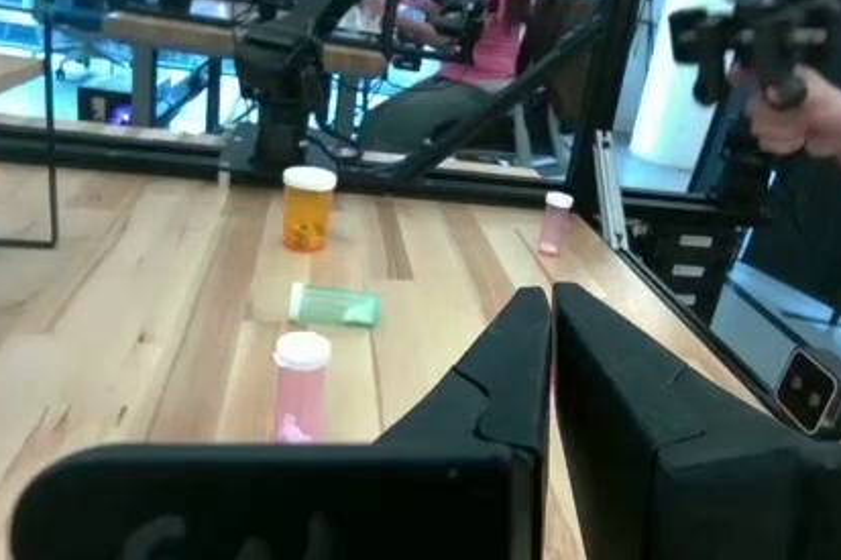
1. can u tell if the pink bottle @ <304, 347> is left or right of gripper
Left.
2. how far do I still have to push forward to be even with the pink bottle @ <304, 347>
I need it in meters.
0.192 meters.
